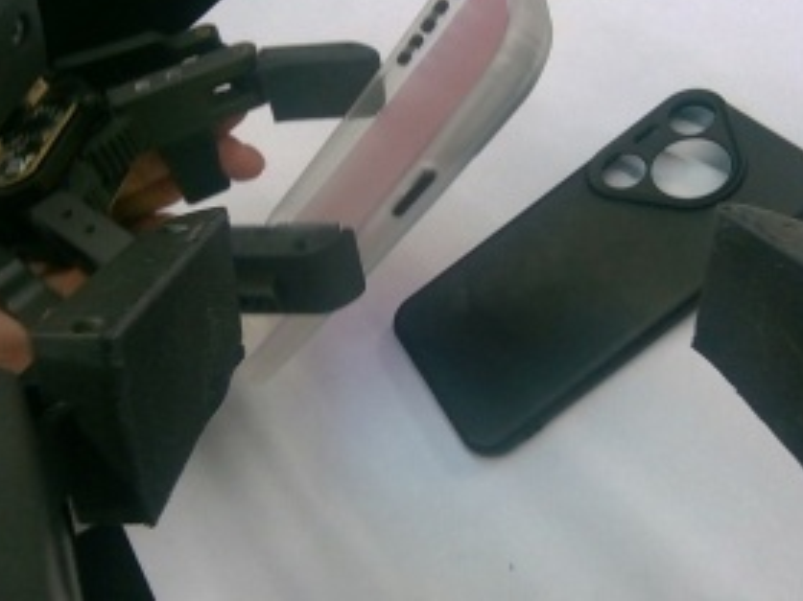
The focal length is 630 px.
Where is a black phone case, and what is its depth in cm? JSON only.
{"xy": [594, 286], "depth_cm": 23.2}
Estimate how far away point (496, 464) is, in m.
0.224
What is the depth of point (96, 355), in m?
0.066
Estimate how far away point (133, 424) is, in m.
0.069
